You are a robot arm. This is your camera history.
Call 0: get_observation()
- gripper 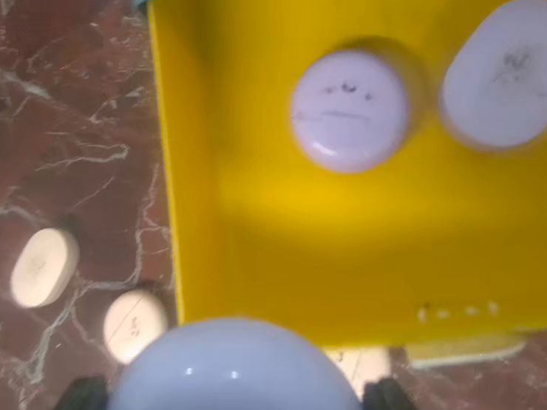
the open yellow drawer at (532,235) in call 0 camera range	22 cm
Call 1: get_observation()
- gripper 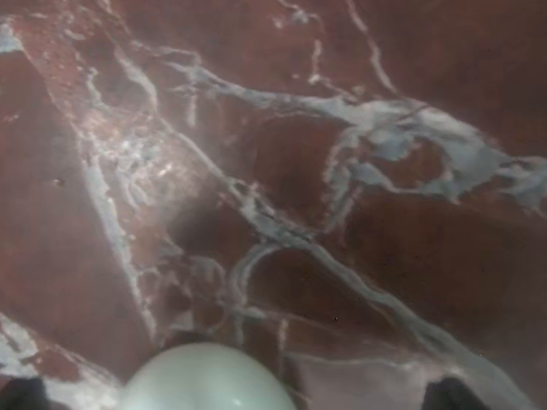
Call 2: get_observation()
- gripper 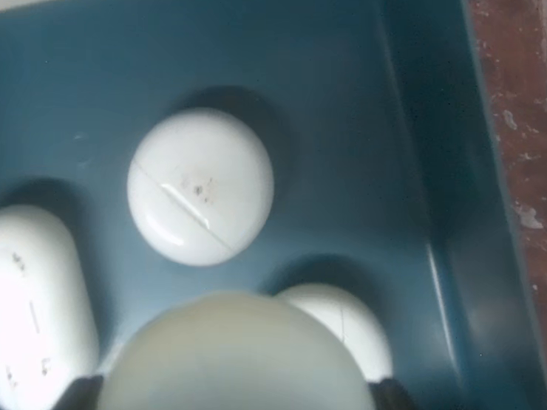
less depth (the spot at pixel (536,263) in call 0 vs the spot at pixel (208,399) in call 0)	The spot at pixel (208,399) in call 0
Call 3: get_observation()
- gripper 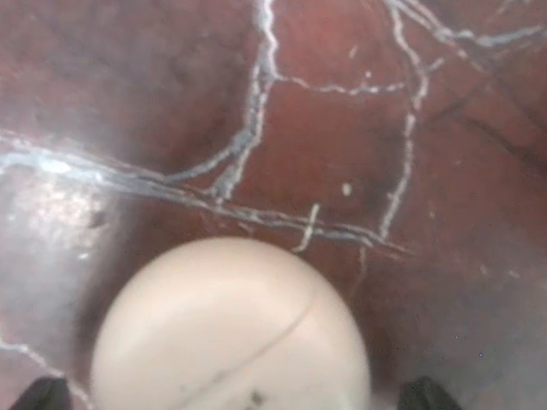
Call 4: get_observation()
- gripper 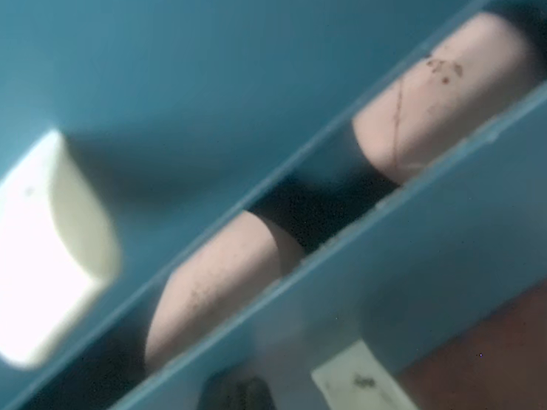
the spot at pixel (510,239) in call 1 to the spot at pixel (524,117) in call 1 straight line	3 cm
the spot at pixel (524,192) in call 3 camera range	10 cm
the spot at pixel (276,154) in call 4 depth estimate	8 cm
